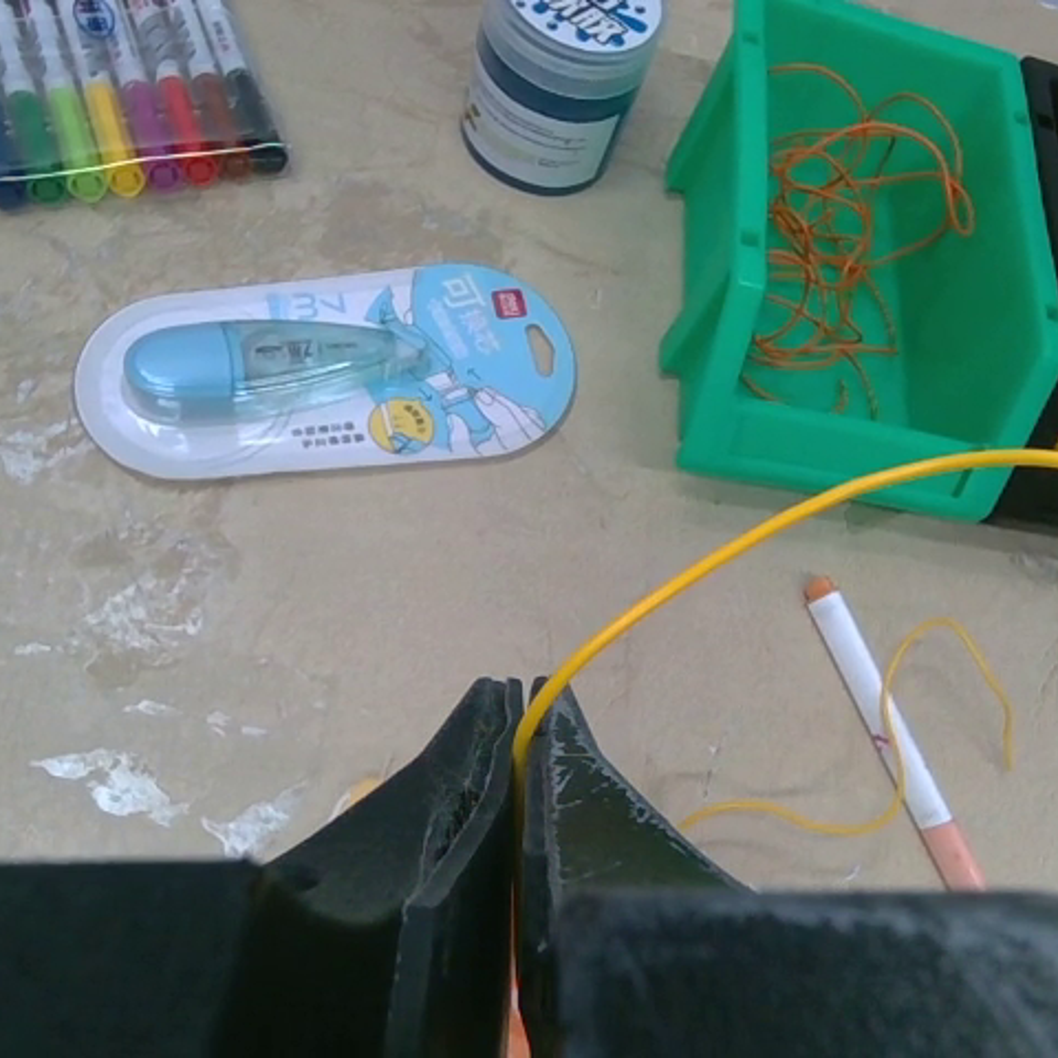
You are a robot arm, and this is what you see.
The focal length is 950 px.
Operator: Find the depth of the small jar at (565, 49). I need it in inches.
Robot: 12.6 inches
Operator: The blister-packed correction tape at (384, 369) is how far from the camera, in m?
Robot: 0.323 metres
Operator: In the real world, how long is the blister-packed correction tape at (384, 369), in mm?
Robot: 169 millimetres
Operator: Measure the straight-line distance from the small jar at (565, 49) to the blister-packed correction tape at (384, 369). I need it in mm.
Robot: 125 millimetres
